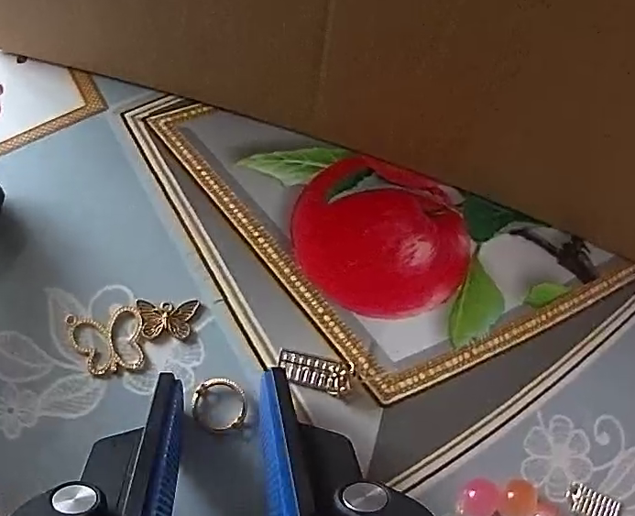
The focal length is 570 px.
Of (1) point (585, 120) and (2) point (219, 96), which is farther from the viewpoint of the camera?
(2) point (219, 96)

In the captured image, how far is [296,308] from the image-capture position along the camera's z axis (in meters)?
0.141

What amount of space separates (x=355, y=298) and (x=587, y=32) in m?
0.086

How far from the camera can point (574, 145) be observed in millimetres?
132

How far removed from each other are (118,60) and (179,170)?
1.64 inches

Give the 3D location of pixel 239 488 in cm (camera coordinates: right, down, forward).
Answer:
(-1.6, 5.2, 11.9)

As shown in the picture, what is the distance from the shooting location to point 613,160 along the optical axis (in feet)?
0.428

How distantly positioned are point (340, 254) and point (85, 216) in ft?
0.232

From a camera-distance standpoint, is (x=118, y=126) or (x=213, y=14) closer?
(x=213, y=14)

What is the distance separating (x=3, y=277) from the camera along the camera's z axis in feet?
0.439

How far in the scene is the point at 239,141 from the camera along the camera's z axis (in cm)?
16.4

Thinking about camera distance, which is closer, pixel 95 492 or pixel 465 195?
pixel 95 492

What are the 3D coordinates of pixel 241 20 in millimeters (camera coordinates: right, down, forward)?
(-18, -60, 132)

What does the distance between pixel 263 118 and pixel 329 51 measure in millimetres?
37

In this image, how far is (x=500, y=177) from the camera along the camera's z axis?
0.152m

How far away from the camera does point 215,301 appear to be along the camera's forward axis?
0.139m

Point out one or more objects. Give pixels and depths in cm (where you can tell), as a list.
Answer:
- butterfly pendant (132, 334): 13.2 cm
- gold ring (219, 407)

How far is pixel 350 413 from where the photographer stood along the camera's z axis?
5.13 inches
